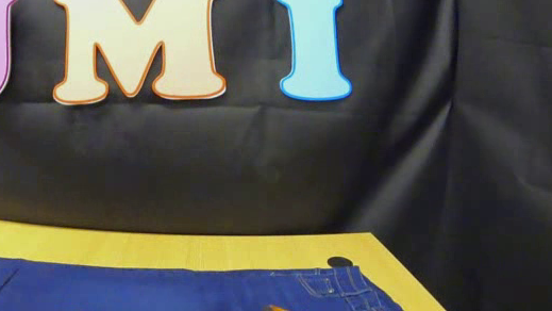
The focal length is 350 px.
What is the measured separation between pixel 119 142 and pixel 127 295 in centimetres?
35.5

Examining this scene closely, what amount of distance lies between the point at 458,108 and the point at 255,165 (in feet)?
2.009

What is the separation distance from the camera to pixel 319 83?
2.463 feet

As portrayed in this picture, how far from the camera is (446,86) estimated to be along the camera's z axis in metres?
0.865

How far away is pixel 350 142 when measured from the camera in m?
0.809

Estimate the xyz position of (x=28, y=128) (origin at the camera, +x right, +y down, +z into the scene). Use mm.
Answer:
(-513, -71, 579)

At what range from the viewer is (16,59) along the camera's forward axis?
53.6 centimetres

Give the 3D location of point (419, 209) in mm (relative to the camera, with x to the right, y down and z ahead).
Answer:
(421, 163, 915)

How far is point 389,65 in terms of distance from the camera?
0.795 meters

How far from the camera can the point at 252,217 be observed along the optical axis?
30.72 inches

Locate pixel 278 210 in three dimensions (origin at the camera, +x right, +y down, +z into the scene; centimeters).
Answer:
(0.8, 14.4, 79.4)

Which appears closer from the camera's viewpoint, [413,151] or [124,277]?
[124,277]

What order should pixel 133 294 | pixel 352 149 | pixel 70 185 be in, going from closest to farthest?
pixel 133 294 < pixel 70 185 < pixel 352 149

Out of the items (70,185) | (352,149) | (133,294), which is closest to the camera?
(133,294)

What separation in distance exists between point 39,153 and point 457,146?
1.062 meters

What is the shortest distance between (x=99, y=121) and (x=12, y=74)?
235 millimetres

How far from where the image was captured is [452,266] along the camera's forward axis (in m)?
0.869

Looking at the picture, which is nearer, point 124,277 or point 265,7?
point 124,277

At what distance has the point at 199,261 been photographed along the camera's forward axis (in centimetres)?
62.5

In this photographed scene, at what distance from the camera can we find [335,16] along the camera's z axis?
72.8 centimetres

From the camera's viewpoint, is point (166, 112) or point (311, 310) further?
point (166, 112)

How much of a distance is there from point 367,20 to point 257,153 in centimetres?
45.2

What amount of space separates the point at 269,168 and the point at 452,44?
0.656 metres
